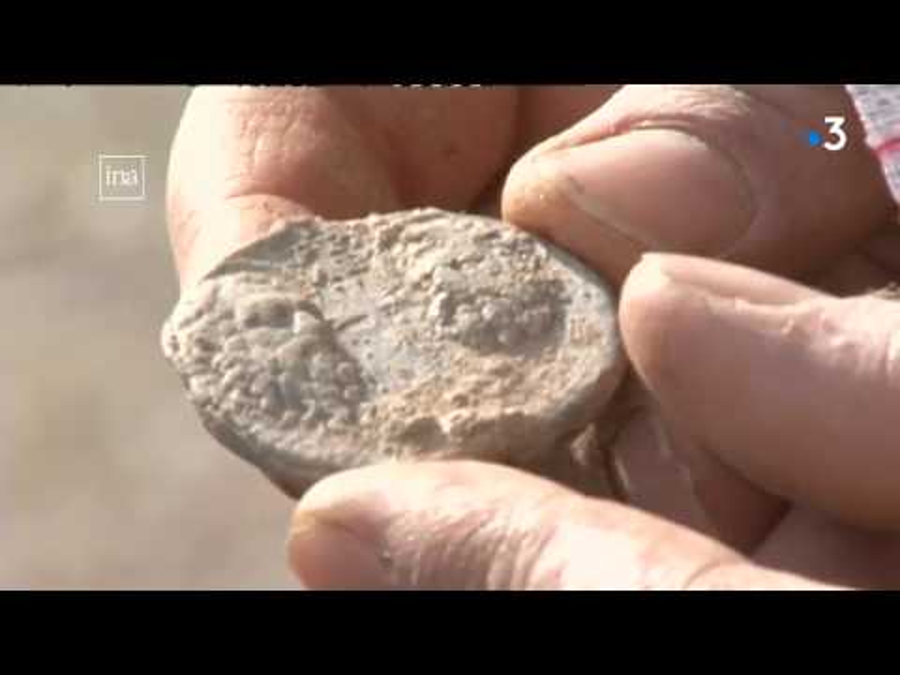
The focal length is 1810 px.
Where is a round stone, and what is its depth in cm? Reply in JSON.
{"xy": [394, 344], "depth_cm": 14.4}
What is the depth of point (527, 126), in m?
0.197
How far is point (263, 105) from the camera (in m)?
0.178
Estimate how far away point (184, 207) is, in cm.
17.7
